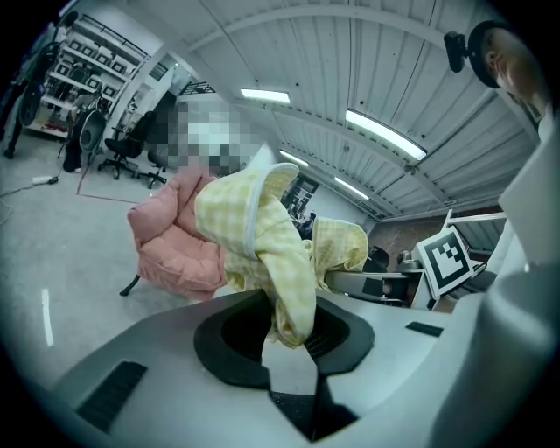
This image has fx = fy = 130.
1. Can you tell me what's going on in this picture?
A gripper's wide-angle camera looks across a workshop-like room, with checkered fabric at the gripper, a padded seat behind it and part of a person at the upper right.
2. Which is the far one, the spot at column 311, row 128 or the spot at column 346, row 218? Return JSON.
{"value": "spot at column 346, row 218"}
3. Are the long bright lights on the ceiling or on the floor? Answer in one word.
Ceiling
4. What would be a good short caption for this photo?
A gripper's fisheye view of a busy indoor workspace.
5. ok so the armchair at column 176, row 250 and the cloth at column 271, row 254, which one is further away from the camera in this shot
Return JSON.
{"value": "armchair"}
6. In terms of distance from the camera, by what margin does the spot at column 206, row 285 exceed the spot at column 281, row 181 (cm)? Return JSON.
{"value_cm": 46}
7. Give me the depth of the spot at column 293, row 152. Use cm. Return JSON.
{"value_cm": 444}
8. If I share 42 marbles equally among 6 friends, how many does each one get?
Seven marbles each
